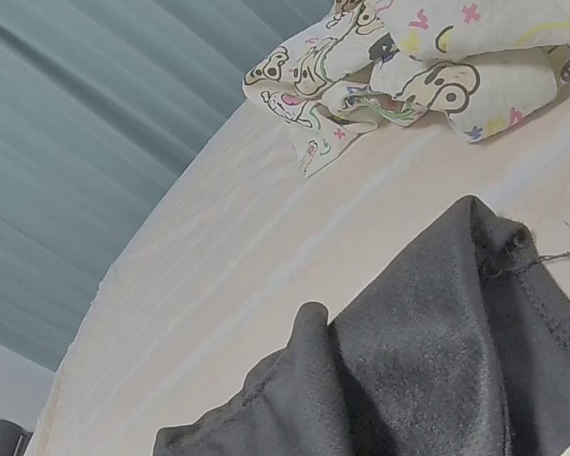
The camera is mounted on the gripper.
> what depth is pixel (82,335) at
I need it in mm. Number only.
1021
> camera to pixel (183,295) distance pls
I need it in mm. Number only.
385
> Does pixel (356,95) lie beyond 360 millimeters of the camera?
No.
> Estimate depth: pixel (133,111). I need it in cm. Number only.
148.0
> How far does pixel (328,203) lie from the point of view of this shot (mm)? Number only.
248
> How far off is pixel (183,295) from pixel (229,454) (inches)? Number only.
9.9
